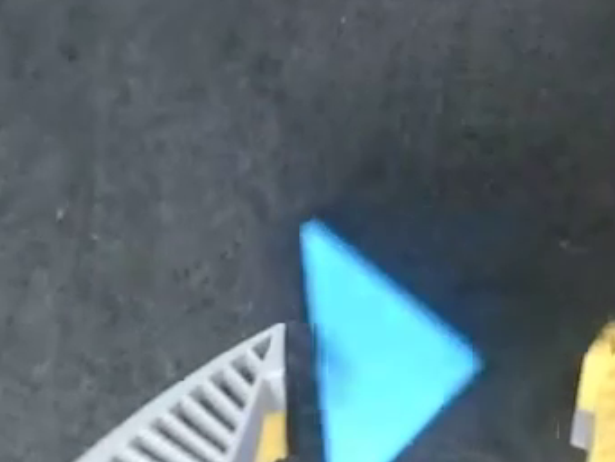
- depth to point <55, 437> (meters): 0.14
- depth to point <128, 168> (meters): 0.13
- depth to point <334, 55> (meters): 0.12
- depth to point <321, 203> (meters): 0.13
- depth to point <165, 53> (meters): 0.12
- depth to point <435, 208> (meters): 0.12
